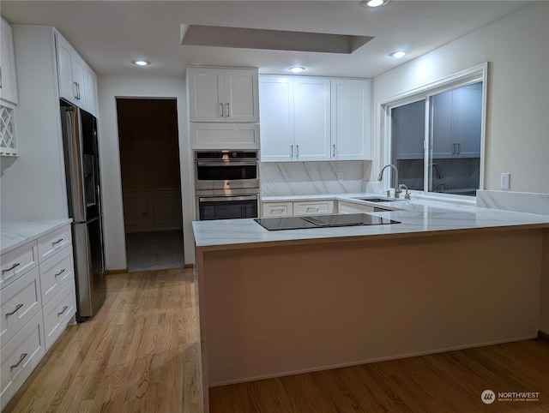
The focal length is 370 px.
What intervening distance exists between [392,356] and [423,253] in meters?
0.66

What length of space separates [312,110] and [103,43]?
2290 mm

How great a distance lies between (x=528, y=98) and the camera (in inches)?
99.2

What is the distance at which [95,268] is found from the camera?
3182 millimetres

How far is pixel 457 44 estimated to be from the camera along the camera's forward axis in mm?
3113

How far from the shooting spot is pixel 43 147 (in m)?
2.76

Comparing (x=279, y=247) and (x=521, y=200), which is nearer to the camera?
(x=279, y=247)

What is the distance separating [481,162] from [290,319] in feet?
6.74

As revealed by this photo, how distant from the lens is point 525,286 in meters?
2.46

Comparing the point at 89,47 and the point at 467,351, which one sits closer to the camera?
the point at 467,351

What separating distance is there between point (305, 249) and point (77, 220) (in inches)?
77.6

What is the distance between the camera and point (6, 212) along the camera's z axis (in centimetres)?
272

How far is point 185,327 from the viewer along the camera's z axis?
281 cm

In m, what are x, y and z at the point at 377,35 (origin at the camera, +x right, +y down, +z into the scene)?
(0.84, -1.40, 3.00)

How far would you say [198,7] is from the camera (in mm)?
2420

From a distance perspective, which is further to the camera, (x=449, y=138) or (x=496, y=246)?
(x=449, y=138)

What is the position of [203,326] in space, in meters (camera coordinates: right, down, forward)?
(-0.33, 0.56, 1.71)

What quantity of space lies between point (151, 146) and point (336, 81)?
4345 mm

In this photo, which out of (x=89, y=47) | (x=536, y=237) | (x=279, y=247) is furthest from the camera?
(x=89, y=47)

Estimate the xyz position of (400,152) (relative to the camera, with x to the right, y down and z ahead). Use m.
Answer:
(1.49, -0.64, 4.33)

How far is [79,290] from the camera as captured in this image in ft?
9.83

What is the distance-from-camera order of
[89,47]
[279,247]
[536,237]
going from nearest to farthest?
[279,247], [536,237], [89,47]

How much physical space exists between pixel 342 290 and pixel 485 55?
7.19 ft
